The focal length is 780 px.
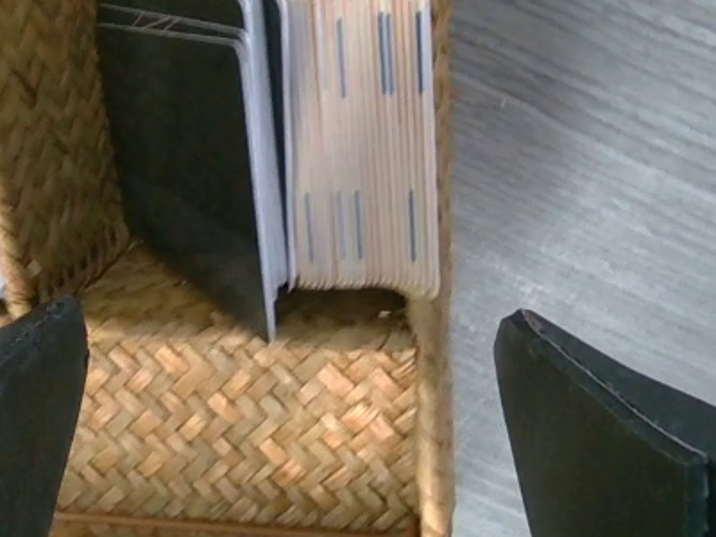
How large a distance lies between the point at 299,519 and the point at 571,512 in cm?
14.9

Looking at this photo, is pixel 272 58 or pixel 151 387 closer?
pixel 272 58

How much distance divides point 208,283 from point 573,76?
0.331ft

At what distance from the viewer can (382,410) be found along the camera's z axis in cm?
22.7

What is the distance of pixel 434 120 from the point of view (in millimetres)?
125

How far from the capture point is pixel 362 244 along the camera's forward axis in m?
0.134

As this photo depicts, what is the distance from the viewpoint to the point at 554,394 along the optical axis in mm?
117

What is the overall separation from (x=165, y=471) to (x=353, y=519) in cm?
6.1

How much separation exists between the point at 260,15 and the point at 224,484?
0.166m

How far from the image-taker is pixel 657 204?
197 millimetres

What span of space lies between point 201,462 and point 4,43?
148mm

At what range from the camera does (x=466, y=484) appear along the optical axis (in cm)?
23.7

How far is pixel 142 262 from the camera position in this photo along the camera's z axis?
17.3cm

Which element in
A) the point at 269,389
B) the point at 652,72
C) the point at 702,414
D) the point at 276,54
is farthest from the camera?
the point at 269,389

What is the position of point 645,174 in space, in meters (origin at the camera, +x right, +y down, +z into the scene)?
(0.070, -0.023, 0.194)

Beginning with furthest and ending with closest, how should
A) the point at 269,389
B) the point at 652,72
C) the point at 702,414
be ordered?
the point at 269,389 → the point at 652,72 → the point at 702,414

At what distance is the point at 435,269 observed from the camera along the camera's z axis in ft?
0.446

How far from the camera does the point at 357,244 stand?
13.4 centimetres

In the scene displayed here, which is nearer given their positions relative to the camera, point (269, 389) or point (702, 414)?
point (702, 414)

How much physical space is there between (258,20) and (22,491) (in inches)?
3.17

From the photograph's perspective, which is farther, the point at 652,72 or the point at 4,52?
the point at 652,72

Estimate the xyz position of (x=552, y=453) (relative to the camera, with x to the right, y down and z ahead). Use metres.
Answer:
(0.028, 0.027, 0.118)

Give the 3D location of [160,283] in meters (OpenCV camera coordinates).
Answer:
(-0.043, 0.003, 0.165)
